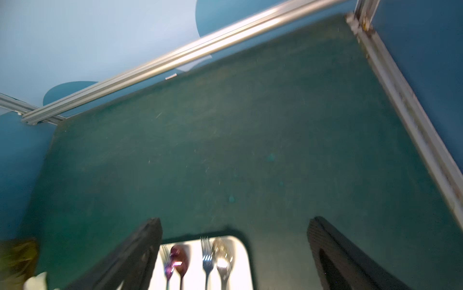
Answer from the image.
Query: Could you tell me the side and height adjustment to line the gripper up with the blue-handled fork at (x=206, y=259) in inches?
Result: 2.1 inches to the left and 10.1 inches down
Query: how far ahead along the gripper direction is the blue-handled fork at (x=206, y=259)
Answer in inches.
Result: 5.1 inches
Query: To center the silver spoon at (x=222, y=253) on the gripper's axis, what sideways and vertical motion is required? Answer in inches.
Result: 0.9 inches to the left and 9.6 inches down
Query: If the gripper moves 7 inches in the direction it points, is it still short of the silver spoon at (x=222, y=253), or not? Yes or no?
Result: No
